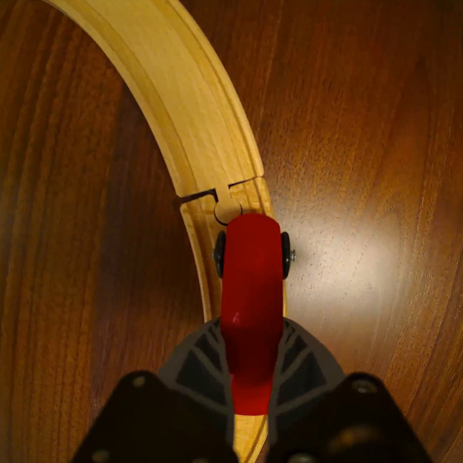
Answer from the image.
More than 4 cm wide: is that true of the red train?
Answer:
no
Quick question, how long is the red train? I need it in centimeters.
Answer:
around 8.1 cm
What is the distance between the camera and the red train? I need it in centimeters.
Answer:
around 10.8 cm
